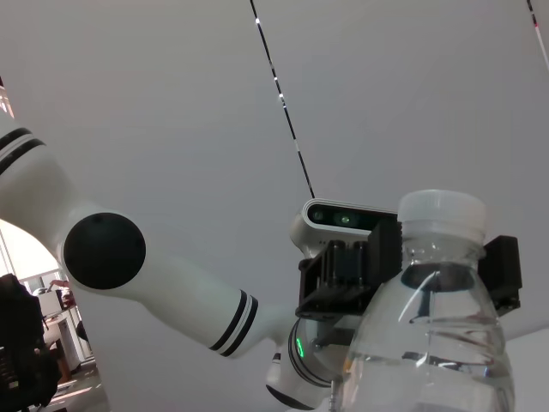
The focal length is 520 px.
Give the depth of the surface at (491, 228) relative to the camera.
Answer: Somewhere near 812 millimeters.
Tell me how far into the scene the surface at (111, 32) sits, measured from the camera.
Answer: Maybe 790 millimeters.
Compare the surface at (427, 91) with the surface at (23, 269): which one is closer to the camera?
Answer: The surface at (427, 91), I think.
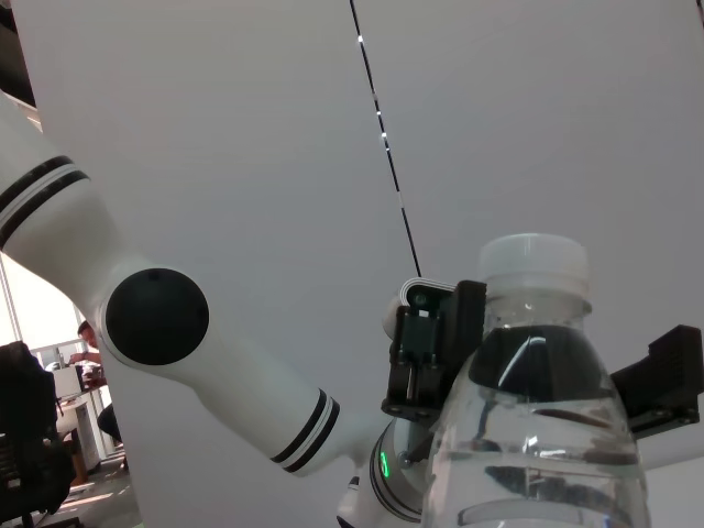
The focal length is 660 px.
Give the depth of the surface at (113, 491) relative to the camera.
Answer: Somewhere near 3686 millimeters.
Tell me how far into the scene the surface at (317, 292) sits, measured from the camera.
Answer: Maybe 809 millimeters.
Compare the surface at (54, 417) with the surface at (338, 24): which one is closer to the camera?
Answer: The surface at (338, 24), I think.
